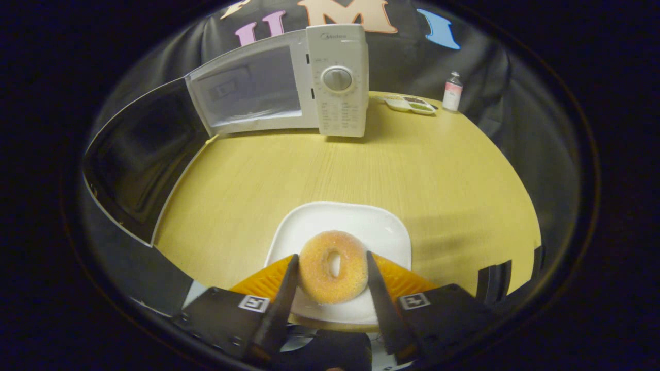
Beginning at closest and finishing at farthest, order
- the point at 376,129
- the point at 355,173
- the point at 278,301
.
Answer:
the point at 278,301 < the point at 355,173 < the point at 376,129

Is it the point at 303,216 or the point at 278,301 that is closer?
the point at 278,301

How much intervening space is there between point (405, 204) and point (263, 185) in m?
0.208

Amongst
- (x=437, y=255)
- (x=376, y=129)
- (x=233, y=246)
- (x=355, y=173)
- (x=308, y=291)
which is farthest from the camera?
(x=376, y=129)

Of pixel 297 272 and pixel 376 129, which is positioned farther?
pixel 376 129

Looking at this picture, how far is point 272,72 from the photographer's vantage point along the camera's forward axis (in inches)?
9.14

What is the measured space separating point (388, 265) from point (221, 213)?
0.779 ft

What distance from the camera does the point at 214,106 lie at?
12.08 inches

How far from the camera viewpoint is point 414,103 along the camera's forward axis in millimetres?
409

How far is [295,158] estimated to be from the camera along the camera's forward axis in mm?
278

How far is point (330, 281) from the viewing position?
0.117 m

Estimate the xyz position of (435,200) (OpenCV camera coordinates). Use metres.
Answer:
(0.147, 0.019, 0.201)

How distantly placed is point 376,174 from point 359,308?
20.1 cm

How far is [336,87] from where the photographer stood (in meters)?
0.203

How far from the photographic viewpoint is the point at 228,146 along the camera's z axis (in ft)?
1.092

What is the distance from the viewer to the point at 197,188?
0.250m

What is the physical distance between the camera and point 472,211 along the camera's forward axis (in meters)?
0.180

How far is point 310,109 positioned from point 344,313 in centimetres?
34.7

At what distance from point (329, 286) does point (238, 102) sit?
43.6cm

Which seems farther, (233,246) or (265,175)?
(265,175)

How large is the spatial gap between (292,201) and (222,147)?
0.923 ft

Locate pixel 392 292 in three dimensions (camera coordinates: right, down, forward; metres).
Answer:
(0.038, 0.072, 0.078)

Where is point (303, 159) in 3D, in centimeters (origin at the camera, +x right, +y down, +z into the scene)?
(-4.6, -5.6, 27.3)
